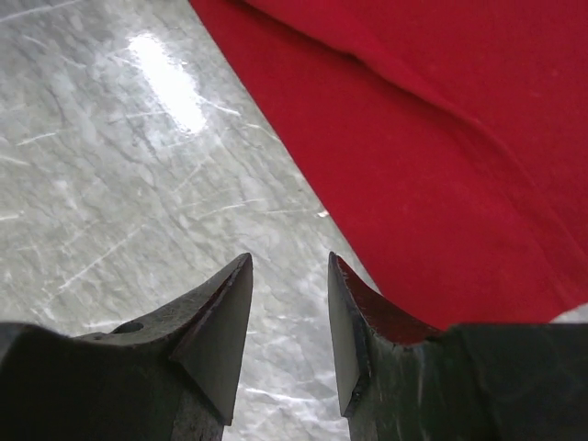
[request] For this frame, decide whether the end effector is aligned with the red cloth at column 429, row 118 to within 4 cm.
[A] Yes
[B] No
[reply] [B]
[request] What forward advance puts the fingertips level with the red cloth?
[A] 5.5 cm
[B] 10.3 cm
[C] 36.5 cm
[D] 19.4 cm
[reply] [B]
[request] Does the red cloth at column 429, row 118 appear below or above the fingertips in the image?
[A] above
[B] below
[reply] [A]
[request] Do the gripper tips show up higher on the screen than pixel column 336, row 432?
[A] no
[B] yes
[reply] [B]
